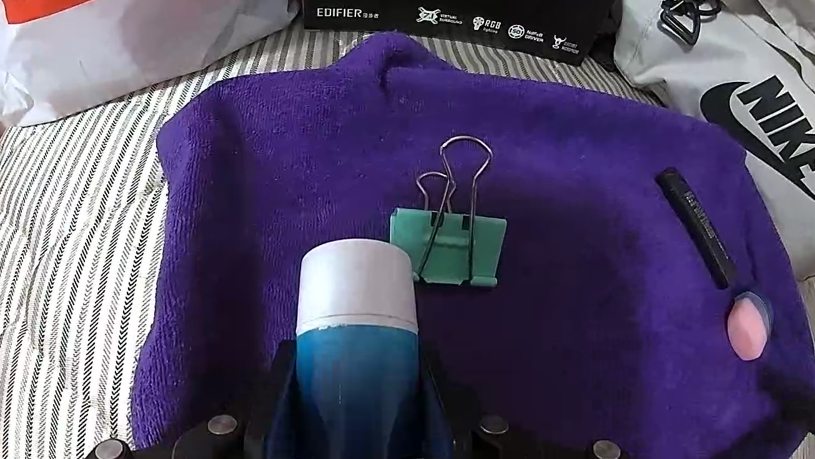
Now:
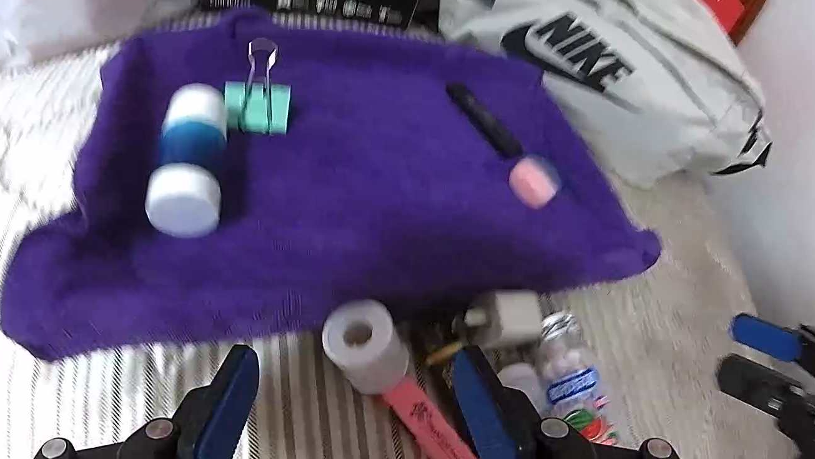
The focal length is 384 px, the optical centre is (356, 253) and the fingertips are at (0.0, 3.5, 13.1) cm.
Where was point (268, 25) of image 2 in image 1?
[431, 69]
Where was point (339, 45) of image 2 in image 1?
[538, 113]
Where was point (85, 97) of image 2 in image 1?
[141, 186]
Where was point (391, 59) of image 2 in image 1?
[595, 130]
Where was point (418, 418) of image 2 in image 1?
out of view
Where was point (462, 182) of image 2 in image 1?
[683, 340]
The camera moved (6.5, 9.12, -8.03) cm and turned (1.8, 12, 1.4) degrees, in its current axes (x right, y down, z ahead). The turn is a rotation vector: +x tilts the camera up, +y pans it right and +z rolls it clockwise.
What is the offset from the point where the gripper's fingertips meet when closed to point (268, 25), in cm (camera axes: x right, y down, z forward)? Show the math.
In image 1: (431, 69)
Lens distortion: too large to triangulate
Estimated depth: about 23.8 cm
Right of the camera: about -6.4 cm
Down from the camera: about -16.6 cm
Offset = (right, down, depth) - fingertips = (-6.4, -16.6, 23.8) - (0.0, 3.5, 13.1) = (-6.4, -20.1, 10.7) cm
Between the fingers? no
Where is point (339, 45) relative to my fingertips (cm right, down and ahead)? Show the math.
In image 1: (538, 113)
Lens distortion: too large to triangulate
Estimated depth: about 25.7 cm
Right of the camera: about -1.3 cm
Down from the camera: about -15.5 cm
Offset = (right, down, depth) - fingertips = (-1.3, -15.5, 25.7) - (0.0, 3.5, 13.1) = (-1.3, -19.0, 12.6) cm
Between the fingers? no
